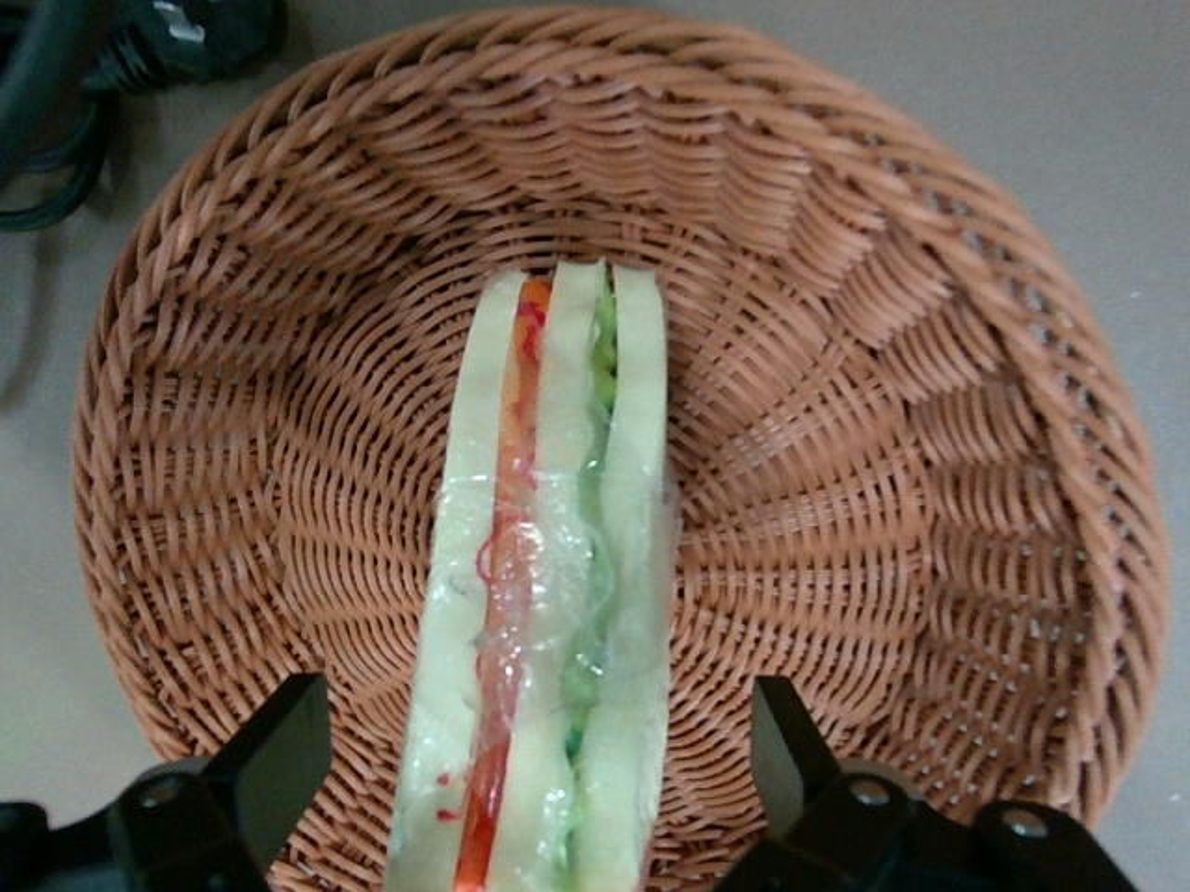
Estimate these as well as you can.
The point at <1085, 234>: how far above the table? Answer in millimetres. 0 mm
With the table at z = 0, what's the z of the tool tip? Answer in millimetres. 85 mm
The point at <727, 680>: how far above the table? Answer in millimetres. 18 mm
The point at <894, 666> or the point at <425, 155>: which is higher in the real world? The point at <425, 155>
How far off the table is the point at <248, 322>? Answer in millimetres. 30 mm
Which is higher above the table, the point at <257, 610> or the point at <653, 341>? The point at <653, 341>
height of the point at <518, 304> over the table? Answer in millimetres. 46 mm
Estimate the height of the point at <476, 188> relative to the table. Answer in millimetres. 22 mm
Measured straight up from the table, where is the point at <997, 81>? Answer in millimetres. 0 mm
